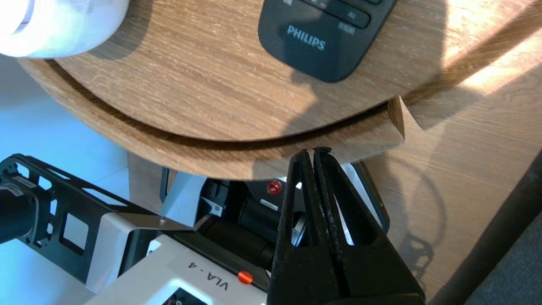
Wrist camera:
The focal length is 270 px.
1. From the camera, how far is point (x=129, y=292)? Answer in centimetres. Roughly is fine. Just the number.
31
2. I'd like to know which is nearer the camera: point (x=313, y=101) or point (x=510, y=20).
point (x=510, y=20)
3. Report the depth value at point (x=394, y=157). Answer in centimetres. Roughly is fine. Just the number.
66
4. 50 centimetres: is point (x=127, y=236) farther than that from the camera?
No.
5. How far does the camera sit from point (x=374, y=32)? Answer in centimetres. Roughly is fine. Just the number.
11
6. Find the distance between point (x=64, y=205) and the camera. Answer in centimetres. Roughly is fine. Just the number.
42
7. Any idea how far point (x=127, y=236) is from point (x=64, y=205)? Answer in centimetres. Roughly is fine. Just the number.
13
